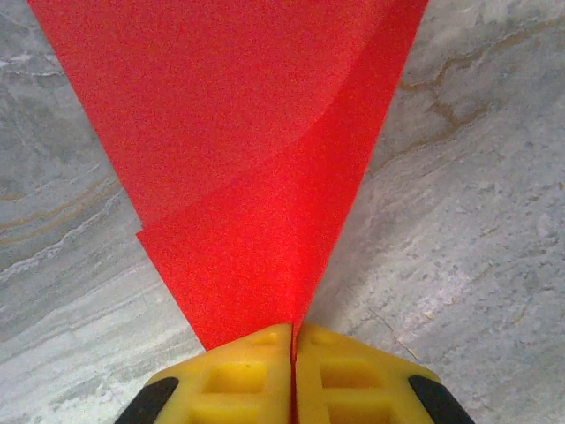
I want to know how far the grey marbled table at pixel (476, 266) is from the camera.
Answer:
100mm
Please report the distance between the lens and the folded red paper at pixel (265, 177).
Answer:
95mm
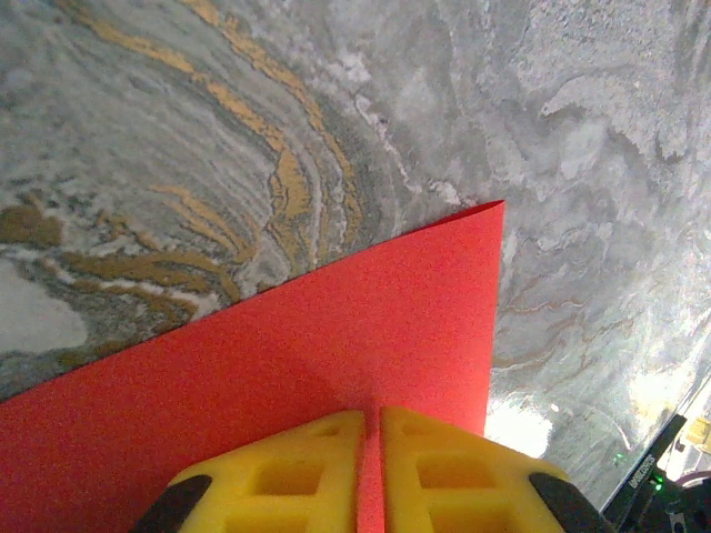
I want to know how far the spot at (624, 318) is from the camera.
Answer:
199mm
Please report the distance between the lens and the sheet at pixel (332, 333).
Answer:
77mm
